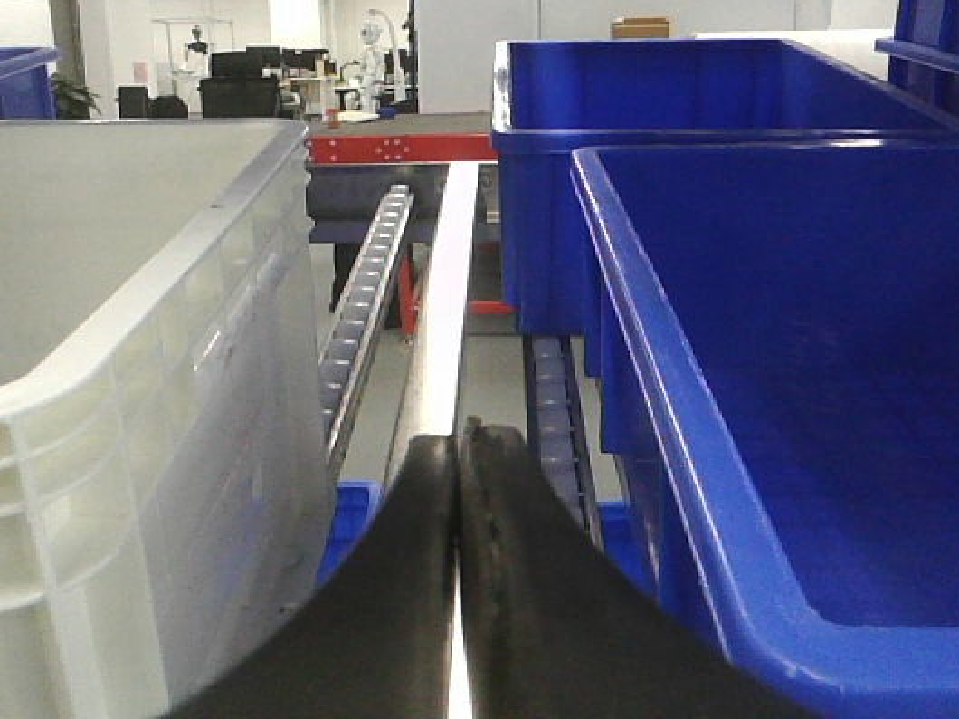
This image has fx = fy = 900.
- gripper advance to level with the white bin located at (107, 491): 9 centimetres
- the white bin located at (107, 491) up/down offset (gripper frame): down: 6 centimetres
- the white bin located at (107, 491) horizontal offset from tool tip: left: 9 centimetres
